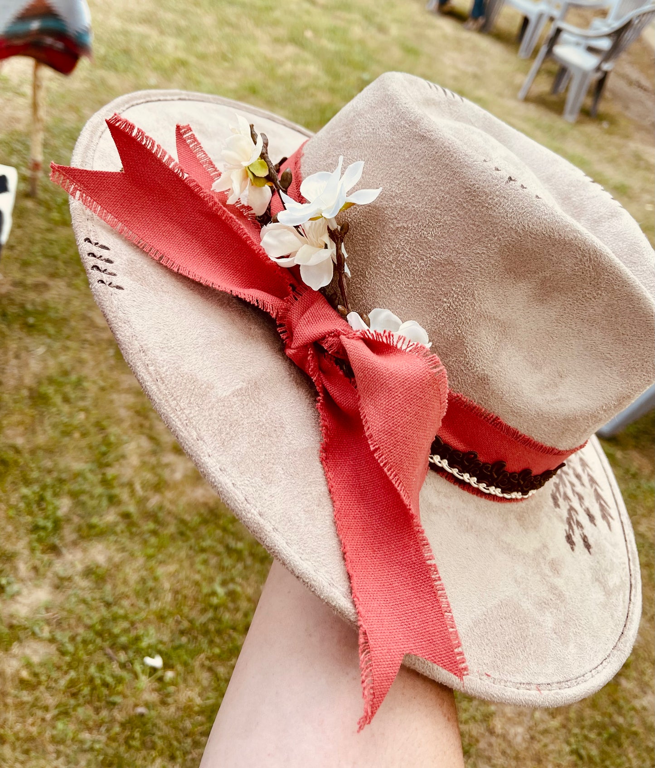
the brown braided trim located at (487, 473) measured width	0.015 m.
larger object (the ribbon tail located at (380, 556) vs the coral red fabric ribbon located at (342, 374))	The coral red fabric ribbon.
the coral red fabric ribbon located at (342, 374) width estimate	0.051 m.
the brown braided trim located at (487, 473) depth estimate	0.419 m.
